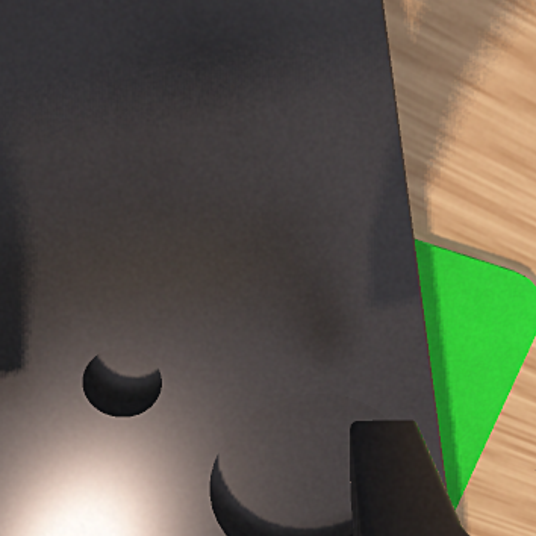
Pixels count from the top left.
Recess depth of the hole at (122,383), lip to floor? 0.6 centimetres.
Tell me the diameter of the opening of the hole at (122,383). 1.4 centimetres.
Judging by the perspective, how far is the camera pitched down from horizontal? 72 degrees.
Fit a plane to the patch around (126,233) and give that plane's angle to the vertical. 90 degrees.
